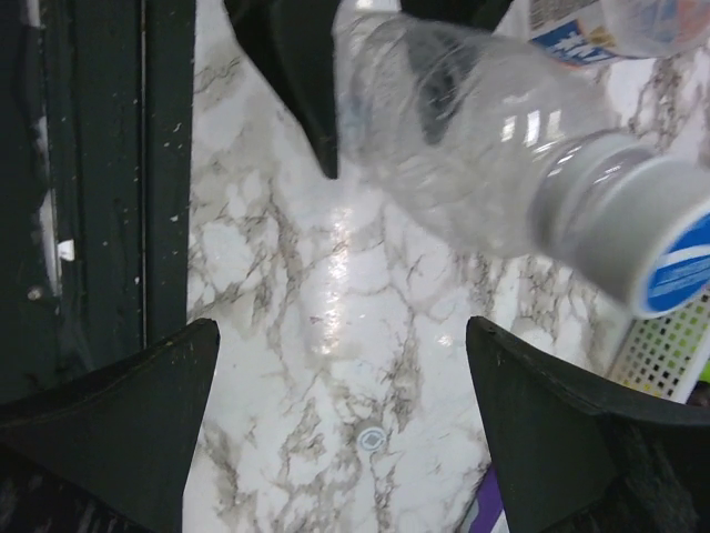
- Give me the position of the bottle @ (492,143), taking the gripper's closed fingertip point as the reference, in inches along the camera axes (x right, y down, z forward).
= (1.5, -2.0, -1.7)
